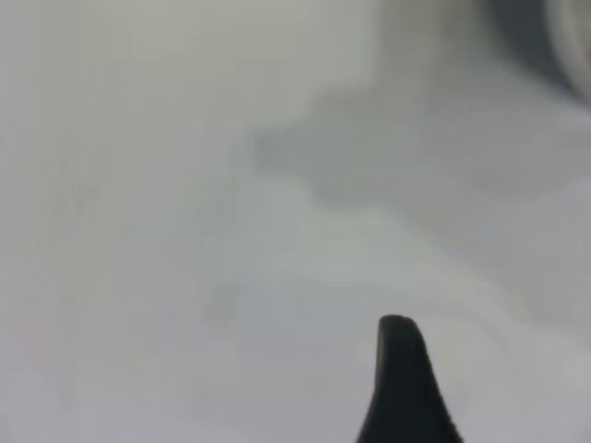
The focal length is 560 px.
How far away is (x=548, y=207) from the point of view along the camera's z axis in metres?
0.27

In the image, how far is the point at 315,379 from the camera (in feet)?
1.10

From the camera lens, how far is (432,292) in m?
0.30

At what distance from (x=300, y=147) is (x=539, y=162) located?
111mm

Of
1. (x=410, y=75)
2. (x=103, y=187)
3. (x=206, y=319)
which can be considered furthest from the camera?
(x=206, y=319)

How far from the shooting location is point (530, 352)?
0.31 meters

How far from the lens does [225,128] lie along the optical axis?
28.0 cm

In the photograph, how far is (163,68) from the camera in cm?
27.1

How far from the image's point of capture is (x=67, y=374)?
36.8cm

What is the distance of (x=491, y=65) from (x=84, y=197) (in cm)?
21.7

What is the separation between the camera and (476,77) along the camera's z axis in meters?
0.25

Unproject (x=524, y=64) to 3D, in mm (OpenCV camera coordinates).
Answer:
(95, -71, 245)

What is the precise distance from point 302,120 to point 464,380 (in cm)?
17.4

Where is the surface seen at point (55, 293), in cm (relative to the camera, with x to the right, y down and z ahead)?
(-14.7, 3.9, 34.2)

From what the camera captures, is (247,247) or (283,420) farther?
(283,420)

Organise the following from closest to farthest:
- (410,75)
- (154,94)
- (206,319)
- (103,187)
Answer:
(410,75) < (154,94) < (103,187) < (206,319)

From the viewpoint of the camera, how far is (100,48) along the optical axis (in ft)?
0.89

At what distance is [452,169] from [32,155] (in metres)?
0.22

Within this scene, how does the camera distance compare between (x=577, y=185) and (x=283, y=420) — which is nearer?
(x=577, y=185)

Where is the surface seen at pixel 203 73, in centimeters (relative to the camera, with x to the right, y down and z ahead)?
(-4.6, -7.4, 26.9)

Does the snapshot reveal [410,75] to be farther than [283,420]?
No

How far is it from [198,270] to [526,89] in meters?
0.19

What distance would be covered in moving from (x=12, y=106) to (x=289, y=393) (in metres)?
0.22
